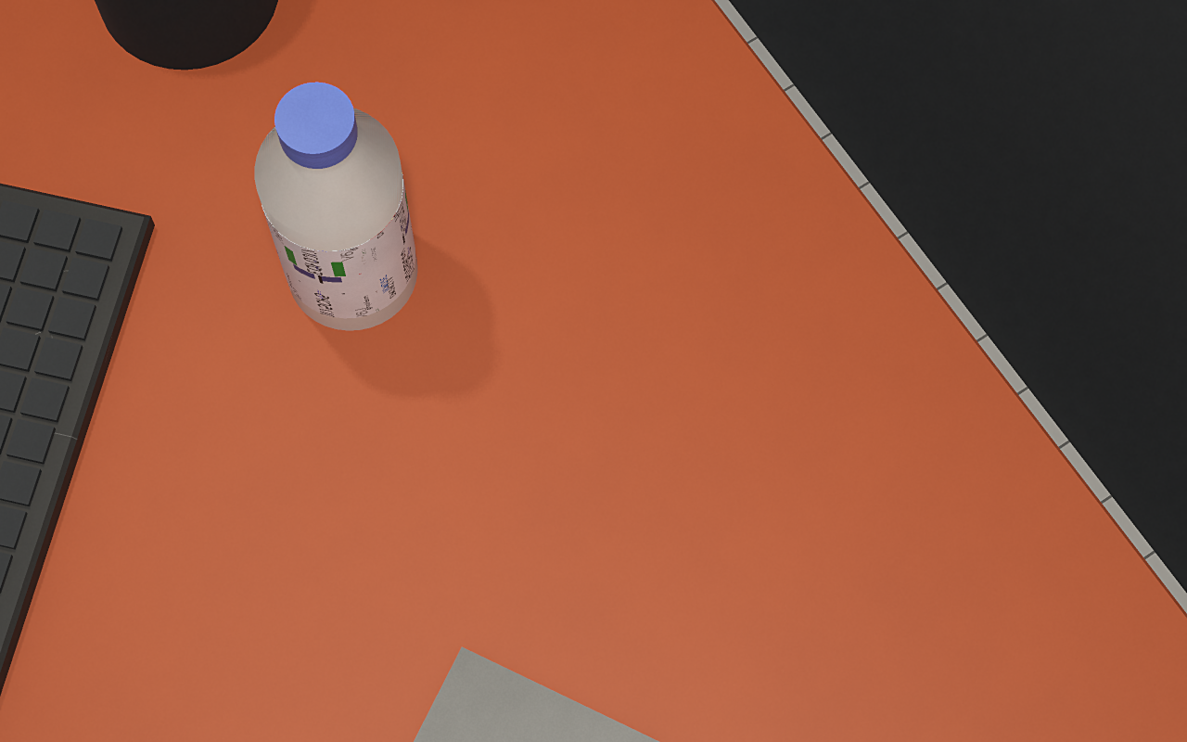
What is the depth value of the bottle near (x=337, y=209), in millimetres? Around 798 millimeters
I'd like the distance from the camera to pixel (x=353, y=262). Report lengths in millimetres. Around 834 millimeters
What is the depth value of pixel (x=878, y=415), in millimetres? Around 893 millimeters
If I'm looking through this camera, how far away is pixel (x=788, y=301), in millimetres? Around 911 millimeters
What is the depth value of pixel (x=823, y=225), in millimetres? Around 923 millimeters
